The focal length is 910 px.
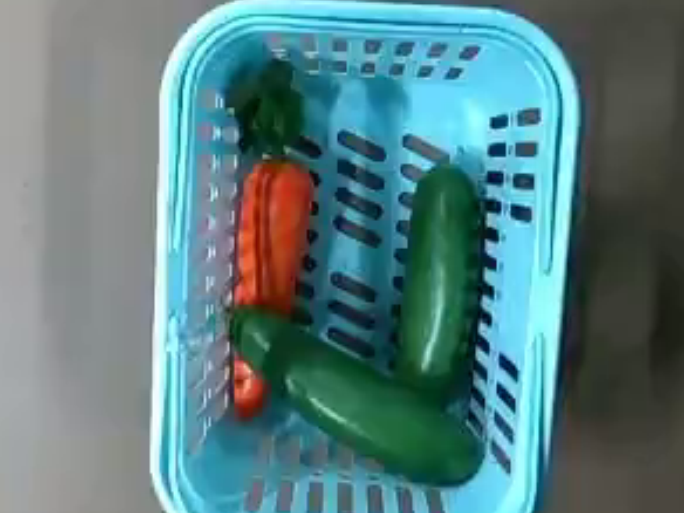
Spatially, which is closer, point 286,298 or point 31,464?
point 286,298

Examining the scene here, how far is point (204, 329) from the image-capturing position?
1.629 ft

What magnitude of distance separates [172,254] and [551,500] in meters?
0.327

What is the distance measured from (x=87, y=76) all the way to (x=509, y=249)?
28.8cm

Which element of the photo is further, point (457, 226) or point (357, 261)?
point (357, 261)

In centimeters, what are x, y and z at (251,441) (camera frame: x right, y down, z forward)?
(-5.7, 11.7, 56.7)

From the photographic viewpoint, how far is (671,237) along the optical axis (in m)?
0.591

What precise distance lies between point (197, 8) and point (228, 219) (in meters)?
0.140

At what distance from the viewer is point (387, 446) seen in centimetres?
51.3

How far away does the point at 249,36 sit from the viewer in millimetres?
449

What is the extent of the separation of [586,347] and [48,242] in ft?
1.183

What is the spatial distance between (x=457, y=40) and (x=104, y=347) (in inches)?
12.21

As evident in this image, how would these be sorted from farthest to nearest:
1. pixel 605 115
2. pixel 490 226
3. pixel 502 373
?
pixel 605 115, pixel 490 226, pixel 502 373

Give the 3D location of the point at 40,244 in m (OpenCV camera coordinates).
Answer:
(-0.197, -0.007, 0.591)

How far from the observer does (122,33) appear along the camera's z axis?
1.893 ft

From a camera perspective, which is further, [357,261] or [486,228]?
[357,261]

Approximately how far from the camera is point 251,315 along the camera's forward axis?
543mm

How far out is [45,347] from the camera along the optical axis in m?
0.599

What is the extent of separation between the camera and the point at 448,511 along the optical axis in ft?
1.598

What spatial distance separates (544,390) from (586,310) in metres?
0.162

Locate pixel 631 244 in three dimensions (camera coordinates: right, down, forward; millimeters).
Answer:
(188, -7, 592)

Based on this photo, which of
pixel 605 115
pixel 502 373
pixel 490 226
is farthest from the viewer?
pixel 605 115

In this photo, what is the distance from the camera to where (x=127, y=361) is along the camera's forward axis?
600 mm
